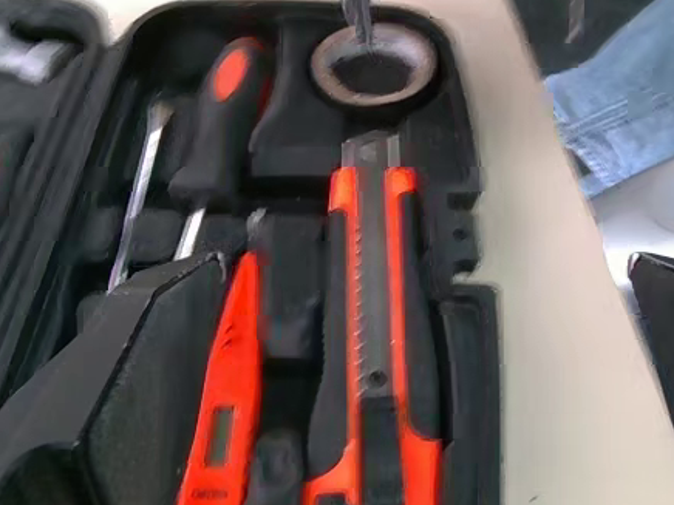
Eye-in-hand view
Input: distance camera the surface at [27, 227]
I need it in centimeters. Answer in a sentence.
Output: The z-distance from the camera to the surface at [27, 227] is 20.4 centimeters.
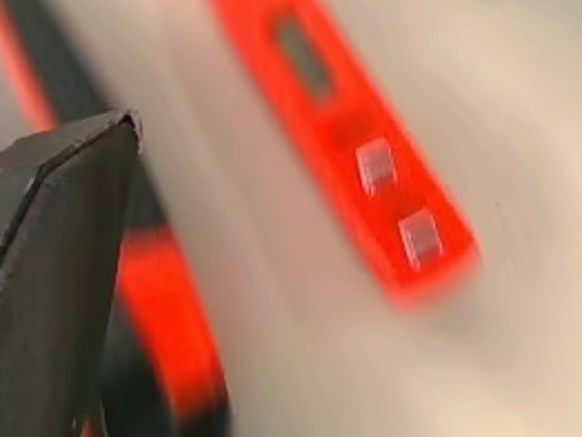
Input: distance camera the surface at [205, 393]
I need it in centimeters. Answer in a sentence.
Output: The z-distance from the camera to the surface at [205, 393] is 13.6 centimeters.
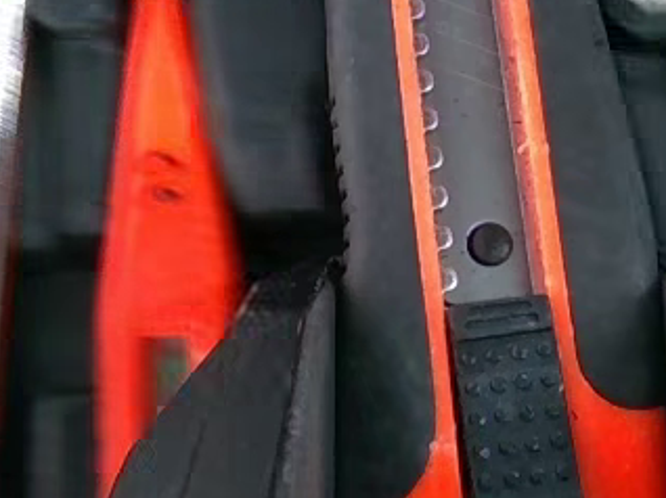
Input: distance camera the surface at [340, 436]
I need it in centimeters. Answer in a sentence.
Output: The z-distance from the camera to the surface at [340, 436] is 9.1 centimeters.
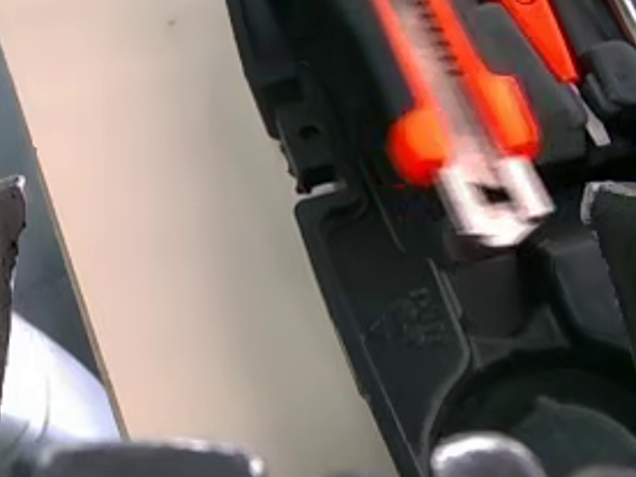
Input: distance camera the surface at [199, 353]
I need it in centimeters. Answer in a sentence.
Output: The z-distance from the camera to the surface at [199, 353] is 21.6 centimeters.
